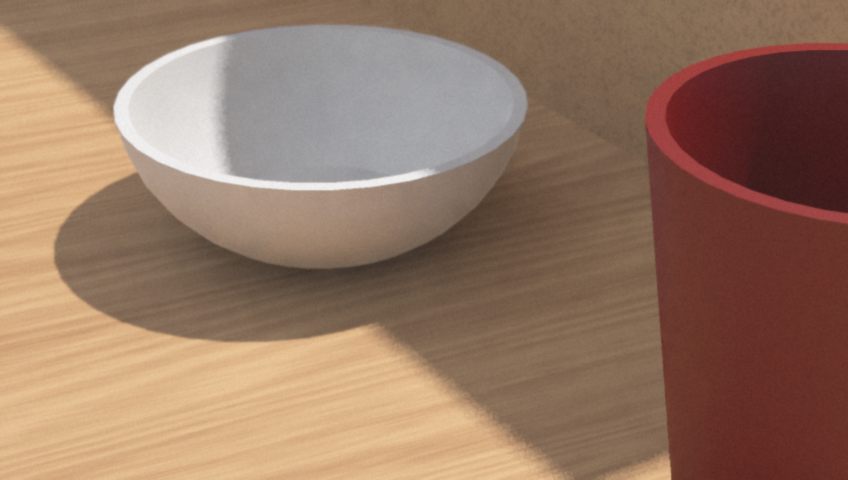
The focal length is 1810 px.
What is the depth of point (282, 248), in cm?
37.1
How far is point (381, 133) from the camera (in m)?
0.431
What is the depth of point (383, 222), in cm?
36.6
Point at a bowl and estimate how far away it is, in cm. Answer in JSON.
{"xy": [321, 135], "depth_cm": 43.3}
